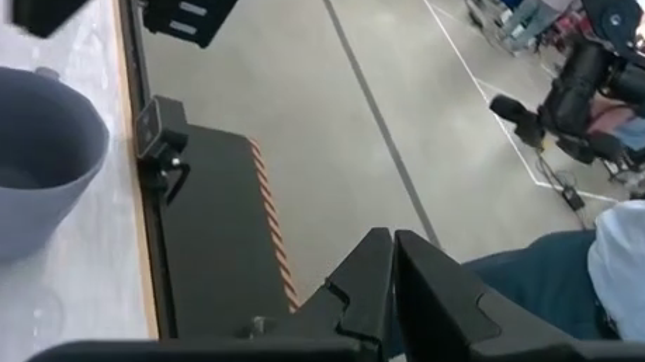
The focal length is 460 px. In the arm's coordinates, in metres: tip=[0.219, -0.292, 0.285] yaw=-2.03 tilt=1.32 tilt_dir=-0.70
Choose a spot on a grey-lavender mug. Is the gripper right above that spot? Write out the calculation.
Grey-lavender mug: at (13, 136)
Spot straight below the gripper: below the image
Error right in the image ≈ -0.113 m
Error up in the image ≈ 0.170 m
Image right, in the arm's axes = (cos(yaw), sin(yaw)) = (cos(-2.03), sin(-2.03)) = (-0.443, -0.896)
Image up, in the arm's axes = (-sin(yaw), cos(yaw)) = (0.896, -0.443)
Move = error right * image right + error up * image up = -0.113 * (-0.443, -0.896) + 0.170 * (0.896, -0.443) = (0.202, 0.026) m
Goal = tip + move = (0.219, -0.292) + (0.202, 0.026) = (0.421, -0.266) m
Length of the move = sqrt(0.202^2 + 0.026^2) = 0.204 m
Lined up (within 0.02 m)? 0.204 >= 0.02, so no
